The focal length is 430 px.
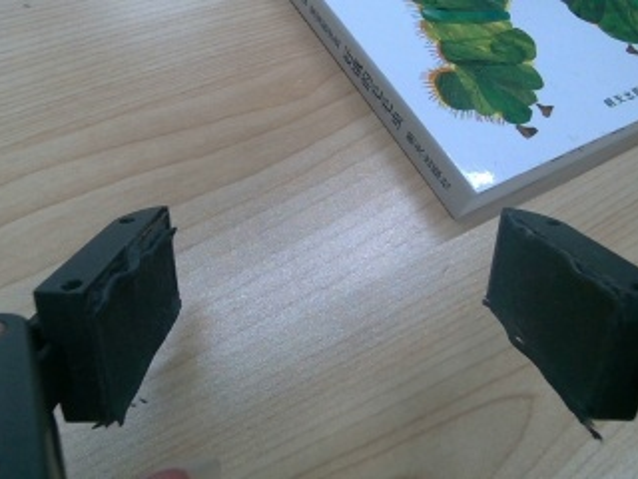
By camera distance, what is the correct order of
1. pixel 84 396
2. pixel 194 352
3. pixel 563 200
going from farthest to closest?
pixel 563 200 → pixel 194 352 → pixel 84 396

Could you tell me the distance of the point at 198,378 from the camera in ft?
0.372

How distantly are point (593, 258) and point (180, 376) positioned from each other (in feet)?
0.321

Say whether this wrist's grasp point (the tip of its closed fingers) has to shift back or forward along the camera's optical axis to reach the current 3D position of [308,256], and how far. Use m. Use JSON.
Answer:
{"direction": "forward", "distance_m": 0.025}

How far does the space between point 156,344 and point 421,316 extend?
7.6 cm

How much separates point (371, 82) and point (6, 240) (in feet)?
0.425

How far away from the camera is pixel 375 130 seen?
0.159m

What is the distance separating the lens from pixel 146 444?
10.5 centimetres

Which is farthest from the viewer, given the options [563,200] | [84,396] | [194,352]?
[563,200]

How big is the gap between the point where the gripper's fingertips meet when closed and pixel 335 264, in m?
0.028

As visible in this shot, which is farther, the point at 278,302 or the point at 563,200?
the point at 563,200

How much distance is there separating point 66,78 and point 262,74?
0.070m

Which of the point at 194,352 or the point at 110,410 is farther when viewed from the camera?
the point at 194,352

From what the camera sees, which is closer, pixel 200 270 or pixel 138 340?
pixel 138 340

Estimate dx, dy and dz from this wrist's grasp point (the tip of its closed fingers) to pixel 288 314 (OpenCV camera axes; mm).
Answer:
(-11, 26, 17)

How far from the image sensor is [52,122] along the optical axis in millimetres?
143

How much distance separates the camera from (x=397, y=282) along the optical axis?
133 mm

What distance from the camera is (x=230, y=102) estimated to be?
0.156 metres

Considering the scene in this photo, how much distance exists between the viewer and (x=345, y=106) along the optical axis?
163 mm

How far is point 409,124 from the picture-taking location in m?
0.149

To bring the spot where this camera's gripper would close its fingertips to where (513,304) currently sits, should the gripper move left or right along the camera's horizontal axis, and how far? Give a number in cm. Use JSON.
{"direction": "right", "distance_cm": 4.0}

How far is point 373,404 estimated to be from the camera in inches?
4.58

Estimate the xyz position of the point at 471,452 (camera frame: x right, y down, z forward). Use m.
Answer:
(0.040, 0.056, 0.114)

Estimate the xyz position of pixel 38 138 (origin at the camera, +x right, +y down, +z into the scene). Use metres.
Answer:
(-0.093, -0.033, 0.140)

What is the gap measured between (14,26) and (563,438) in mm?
230

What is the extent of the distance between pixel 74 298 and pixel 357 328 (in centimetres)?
7.9

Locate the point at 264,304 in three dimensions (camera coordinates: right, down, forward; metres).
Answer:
(-0.016, 0.019, 0.125)
